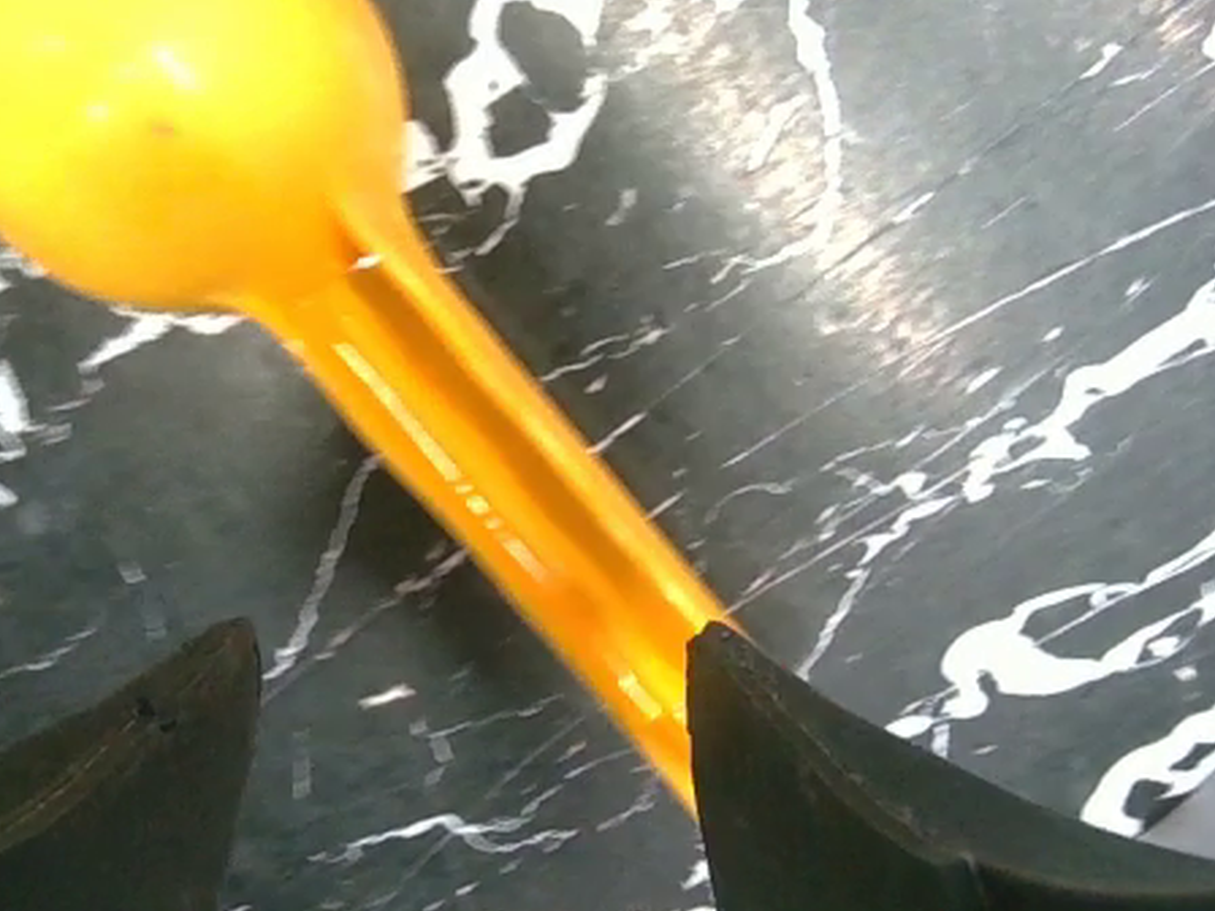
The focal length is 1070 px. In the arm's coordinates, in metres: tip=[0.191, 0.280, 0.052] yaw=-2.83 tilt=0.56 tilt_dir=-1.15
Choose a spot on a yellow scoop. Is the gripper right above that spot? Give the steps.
Yellow scoop: at (142, 69)
Spot straight below the gripper: (484, 556)
Gap right in the picture ~ -0.038 m
Gap up in the picture ~ 0.075 m
Picture right, in the arm's axes = (cos(yaw), sin(yaw)) = (cos(-2.83), sin(-2.83)) = (-0.952, -0.307)
Picture up, in the arm's axes = (-sin(yaw), cos(yaw)) = (0.307, -0.952)
Move = gap right * picture right + gap up * picture up = -0.038 * (-0.952, -0.307) + 0.075 * (0.307, -0.952) = (0.059, -0.060) m
Goal = tip + move = (0.191, 0.280) + (0.059, -0.060) = (0.250, 0.220) m
Distance to move = sqrt(0.059**2 + (-0.060)**2) = 0.084 m
Lined up (within 0.02 m)? 0.084 >= 0.02, so no
